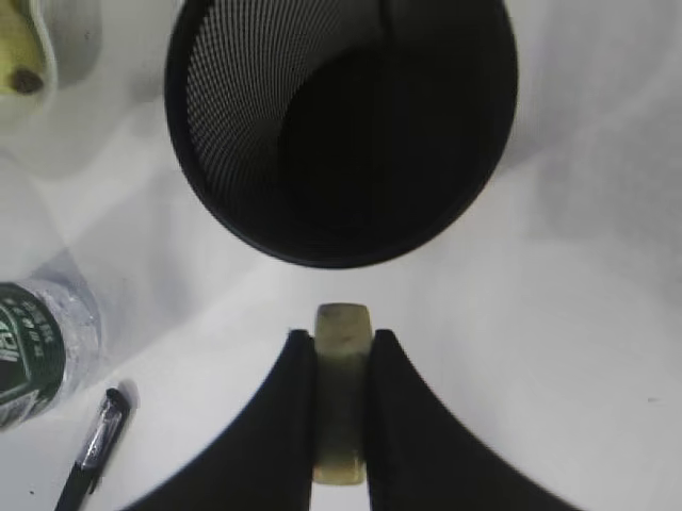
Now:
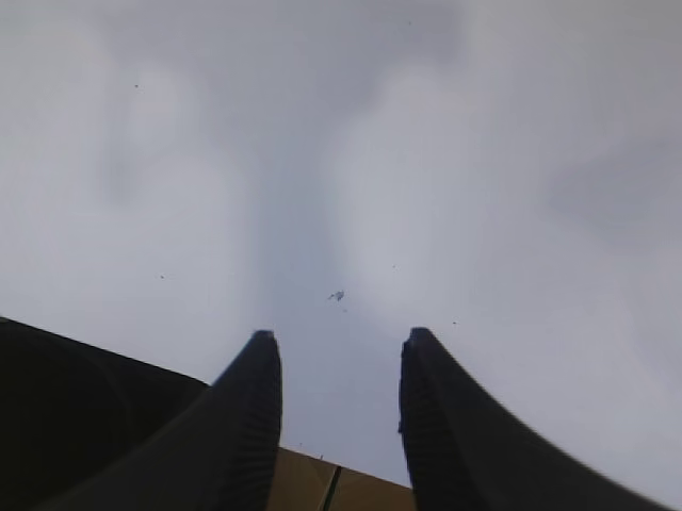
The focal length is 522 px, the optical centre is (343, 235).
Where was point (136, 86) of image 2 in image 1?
out of view
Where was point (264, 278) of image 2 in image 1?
out of view
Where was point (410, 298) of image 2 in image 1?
out of view
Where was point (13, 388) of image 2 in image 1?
out of view
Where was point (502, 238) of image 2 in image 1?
out of view
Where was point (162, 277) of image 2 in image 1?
out of view
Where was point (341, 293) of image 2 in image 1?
out of view
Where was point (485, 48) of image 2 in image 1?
out of view
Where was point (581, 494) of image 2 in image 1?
on the gripper
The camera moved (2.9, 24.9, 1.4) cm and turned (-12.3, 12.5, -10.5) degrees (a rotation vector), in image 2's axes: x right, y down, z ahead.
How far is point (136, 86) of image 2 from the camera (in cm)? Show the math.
In image 1: out of view, so can't triangulate
Estimated depth ≈ 25.7 cm
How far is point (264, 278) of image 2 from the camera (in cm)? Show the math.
In image 1: out of view, so can't triangulate
Estimated depth ≈ 28.0 cm
